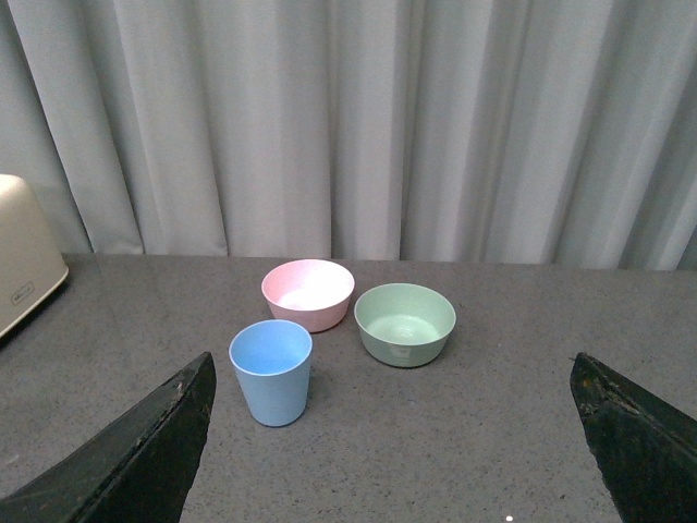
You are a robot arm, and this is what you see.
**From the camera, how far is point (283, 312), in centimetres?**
53.2 centimetres

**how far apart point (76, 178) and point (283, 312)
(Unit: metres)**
0.390 metres

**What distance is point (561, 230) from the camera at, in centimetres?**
72.2 centimetres

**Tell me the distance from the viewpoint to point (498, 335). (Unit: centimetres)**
55.4 centimetres

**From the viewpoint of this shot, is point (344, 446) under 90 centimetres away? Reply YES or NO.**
YES

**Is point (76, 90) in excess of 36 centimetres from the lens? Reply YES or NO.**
YES

